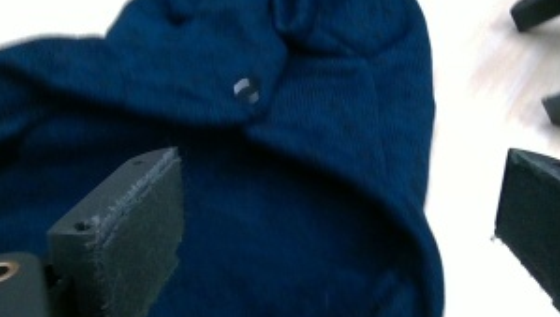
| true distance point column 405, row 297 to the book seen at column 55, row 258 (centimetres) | no book in this image |
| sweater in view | true |
